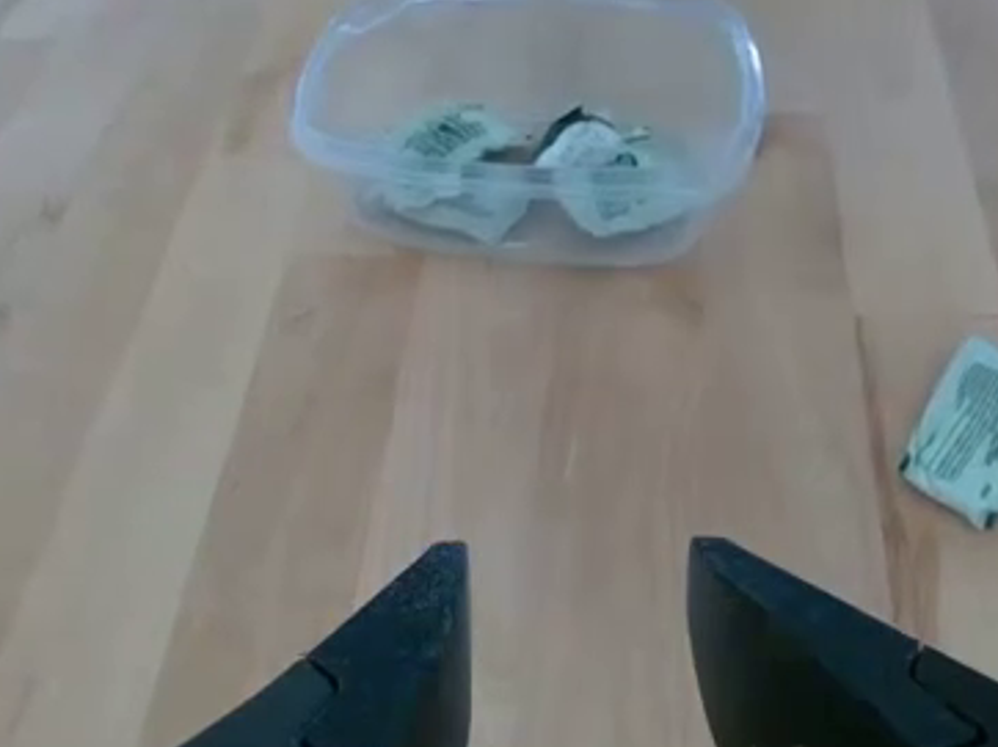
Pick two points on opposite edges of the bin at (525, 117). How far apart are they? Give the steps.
Real span ≈ 14.4 cm
Edge pixels: (295, 99), (757, 136)
Span in pixels = √((757 - 295)² + (136 - 99)²) = 463 px
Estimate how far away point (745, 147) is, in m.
0.264
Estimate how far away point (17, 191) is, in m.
0.341
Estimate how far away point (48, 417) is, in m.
0.278
